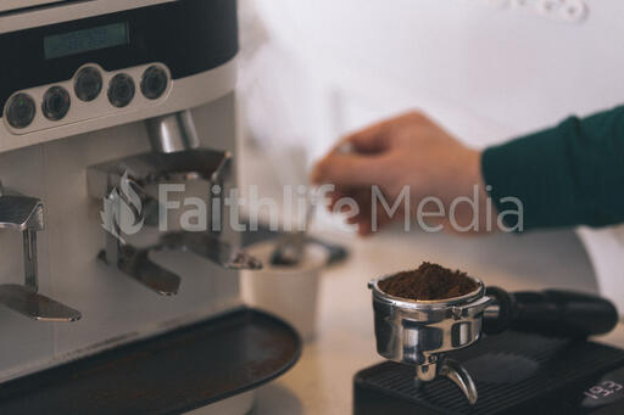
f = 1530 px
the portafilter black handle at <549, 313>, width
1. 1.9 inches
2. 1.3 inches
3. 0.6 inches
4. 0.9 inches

2

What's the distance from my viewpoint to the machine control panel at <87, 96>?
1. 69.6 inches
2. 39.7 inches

2

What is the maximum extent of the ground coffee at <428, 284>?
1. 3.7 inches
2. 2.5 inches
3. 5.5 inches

2

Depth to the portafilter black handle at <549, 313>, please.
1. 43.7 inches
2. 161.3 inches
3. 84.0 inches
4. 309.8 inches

1

